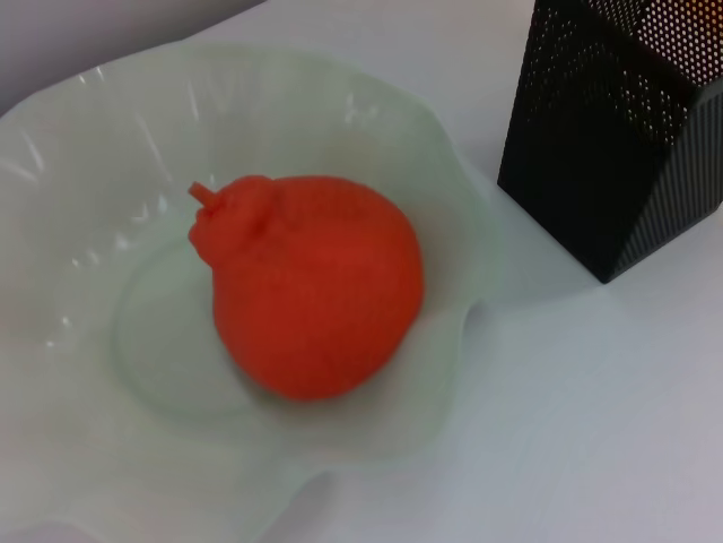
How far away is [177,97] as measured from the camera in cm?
30.9

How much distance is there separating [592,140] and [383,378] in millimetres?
118

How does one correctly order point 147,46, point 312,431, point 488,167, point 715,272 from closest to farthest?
1. point 312,431
2. point 715,272
3. point 488,167
4. point 147,46

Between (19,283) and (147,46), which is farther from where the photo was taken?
(147,46)

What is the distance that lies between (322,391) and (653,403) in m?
0.130

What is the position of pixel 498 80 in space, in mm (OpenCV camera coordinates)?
(78, -104, 371)

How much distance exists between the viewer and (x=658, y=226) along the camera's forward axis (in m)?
0.282

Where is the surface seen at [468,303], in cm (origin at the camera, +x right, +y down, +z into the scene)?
(3.9, 1.0, 23.6)

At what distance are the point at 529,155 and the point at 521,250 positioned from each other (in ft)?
0.140

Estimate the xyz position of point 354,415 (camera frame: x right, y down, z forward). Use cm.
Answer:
(0.0, 5.2, 25.3)

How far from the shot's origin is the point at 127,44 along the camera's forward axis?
39.6cm

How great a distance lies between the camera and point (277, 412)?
0.270 m

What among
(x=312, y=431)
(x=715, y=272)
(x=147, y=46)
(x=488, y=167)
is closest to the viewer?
(x=312, y=431)

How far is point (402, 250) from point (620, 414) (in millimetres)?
107

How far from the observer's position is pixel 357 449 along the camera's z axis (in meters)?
0.214

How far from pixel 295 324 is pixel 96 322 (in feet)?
0.362

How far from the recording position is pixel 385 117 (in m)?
0.301

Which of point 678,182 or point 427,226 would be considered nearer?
point 678,182

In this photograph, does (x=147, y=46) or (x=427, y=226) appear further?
(x=147, y=46)

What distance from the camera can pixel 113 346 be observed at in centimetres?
28.9

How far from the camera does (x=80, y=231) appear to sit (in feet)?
0.999

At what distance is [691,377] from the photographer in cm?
27.6

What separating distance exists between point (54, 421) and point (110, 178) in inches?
4.23
